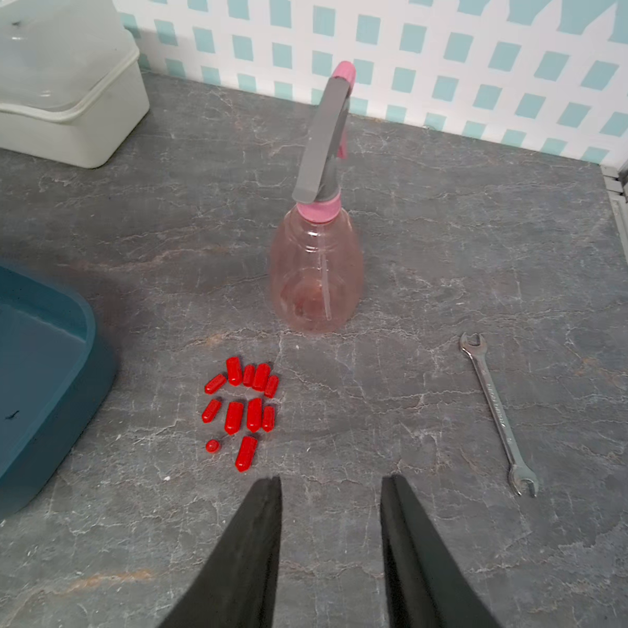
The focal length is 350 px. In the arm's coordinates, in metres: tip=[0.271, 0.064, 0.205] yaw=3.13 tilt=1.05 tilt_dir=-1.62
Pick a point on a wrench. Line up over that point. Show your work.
Wrench: pixel (521, 476)
Where the gripper would land: (312, 537)
Gap right in the picture: about 0.169 m
Gap up in the picture: about 0.041 m
Picture right, in the arm's axes = (cos(yaw), sin(yaw)) = (cos(3.13), sin(3.13)) = (-1.000, 0.012)
Picture up, in the arm's axes = (-sin(yaw), cos(yaw)) = (-0.012, -1.000)
Move = gap right * picture right + gap up * picture up = 0.169 * (-1.000, 0.012) + 0.041 * (-0.012, -1.000) = (-0.169, -0.039) m
Target = tip + move = (0.271, 0.064) + (-0.169, -0.039) = (0.102, 0.025) m
Length of the move = sqrt((-0.169)^2 + (-0.039)^2) = 0.173 m
Lined up to begin with (within 0.02 m)? 0.173 >= 0.02, so no
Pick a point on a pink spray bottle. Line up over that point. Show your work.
Pink spray bottle: pixel (315, 258)
Where the gripper would land: (312, 537)
Gap right in the picture: about -0.007 m
Gap up in the picture: about 0.164 m
Picture right, in the arm's axes = (cos(yaw), sin(yaw)) = (cos(3.13), sin(3.13)) = (-1.000, 0.012)
Picture up, in the arm's axes = (-sin(yaw), cos(yaw)) = (-0.012, -1.000)
Move = gap right * picture right + gap up * picture up = -0.007 * (-1.000, 0.012) + 0.164 * (-0.012, -1.000) = (0.005, -0.164) m
Target = tip + move = (0.271, 0.064) + (0.005, -0.164) = (0.276, -0.100) m
Length of the move = sqrt(0.005^2 + (-0.164)^2) = 0.164 m
Lined up to begin with (within 0.02 m)? 0.164 >= 0.02, so no
